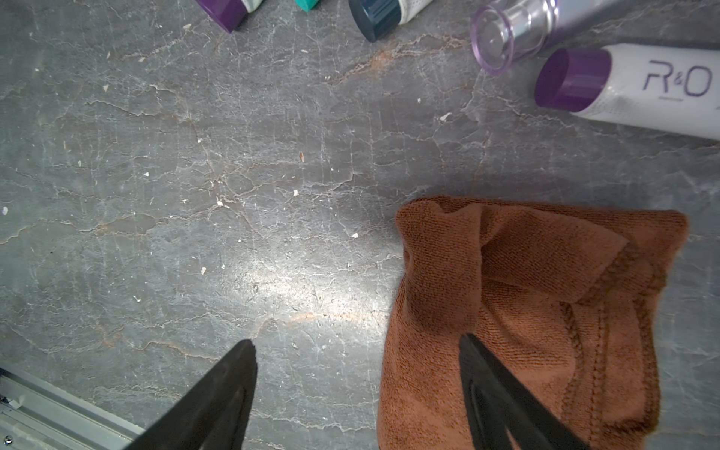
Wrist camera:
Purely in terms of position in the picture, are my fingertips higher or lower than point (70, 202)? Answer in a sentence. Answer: The fingertips are lower in the picture.
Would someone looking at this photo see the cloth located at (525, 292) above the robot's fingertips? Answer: Yes.
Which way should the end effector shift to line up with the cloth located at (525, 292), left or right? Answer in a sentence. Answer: The answer is right.
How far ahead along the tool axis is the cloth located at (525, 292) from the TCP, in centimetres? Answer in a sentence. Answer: The cloth located at (525, 292) is 5 cm ahead.
